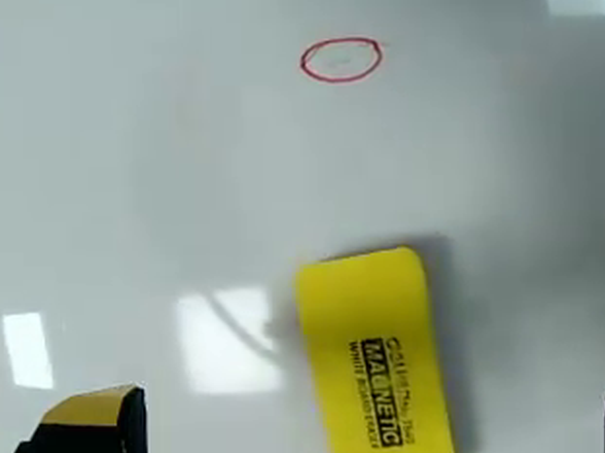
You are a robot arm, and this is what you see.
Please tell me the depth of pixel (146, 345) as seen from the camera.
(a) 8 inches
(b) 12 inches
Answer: a
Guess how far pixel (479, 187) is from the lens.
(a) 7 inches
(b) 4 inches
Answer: a
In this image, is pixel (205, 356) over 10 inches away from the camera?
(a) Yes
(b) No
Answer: b
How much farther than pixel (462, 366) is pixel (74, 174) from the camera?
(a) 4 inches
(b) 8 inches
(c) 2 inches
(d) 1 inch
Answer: c
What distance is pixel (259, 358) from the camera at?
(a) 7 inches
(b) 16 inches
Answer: a
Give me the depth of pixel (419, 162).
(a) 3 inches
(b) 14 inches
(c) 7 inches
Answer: c
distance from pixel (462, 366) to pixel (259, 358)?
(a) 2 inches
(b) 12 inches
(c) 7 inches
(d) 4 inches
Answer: d
